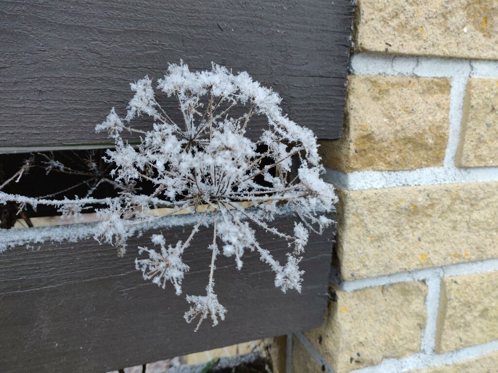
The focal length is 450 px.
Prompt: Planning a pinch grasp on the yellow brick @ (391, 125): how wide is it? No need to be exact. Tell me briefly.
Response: Maybe 0.09 metres.

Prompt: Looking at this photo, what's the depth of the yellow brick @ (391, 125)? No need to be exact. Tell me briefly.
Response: Somewhere near 0.30 metres.

